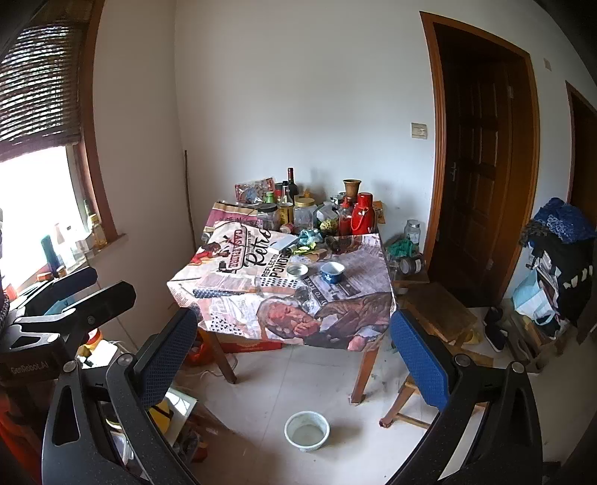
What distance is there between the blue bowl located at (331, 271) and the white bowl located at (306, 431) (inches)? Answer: 30.8 inches
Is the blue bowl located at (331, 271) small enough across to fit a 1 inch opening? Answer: no
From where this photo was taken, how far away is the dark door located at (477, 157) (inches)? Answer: 52.7 inches
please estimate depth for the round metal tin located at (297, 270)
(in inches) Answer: 30.3 inches
